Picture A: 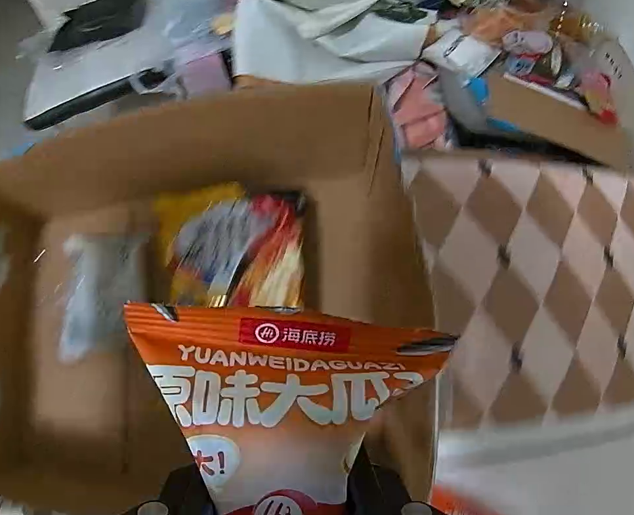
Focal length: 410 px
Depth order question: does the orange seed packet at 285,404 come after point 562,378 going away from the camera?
No

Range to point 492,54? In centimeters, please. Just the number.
60.7

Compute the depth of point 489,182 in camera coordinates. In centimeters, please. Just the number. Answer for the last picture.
38.0

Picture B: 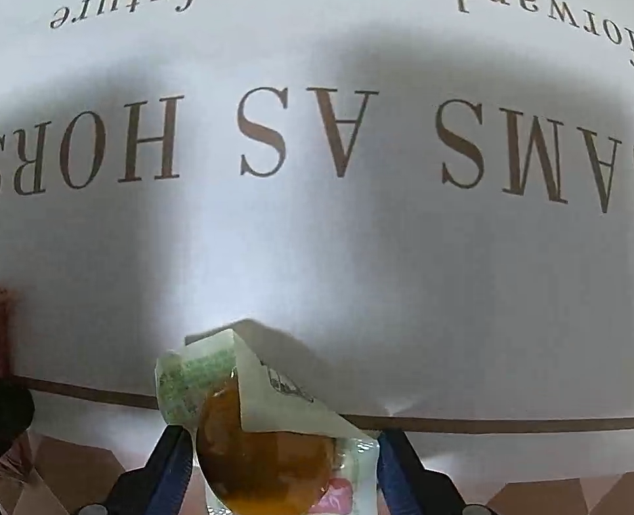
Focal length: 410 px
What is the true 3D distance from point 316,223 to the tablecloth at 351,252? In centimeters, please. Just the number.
1.4

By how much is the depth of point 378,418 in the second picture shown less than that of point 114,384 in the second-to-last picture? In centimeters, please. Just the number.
16.2

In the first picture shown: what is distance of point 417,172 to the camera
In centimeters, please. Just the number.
38.4

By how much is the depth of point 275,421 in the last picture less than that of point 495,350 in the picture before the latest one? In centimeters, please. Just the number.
22.9

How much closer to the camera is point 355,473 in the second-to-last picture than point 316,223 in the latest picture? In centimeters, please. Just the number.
3.4

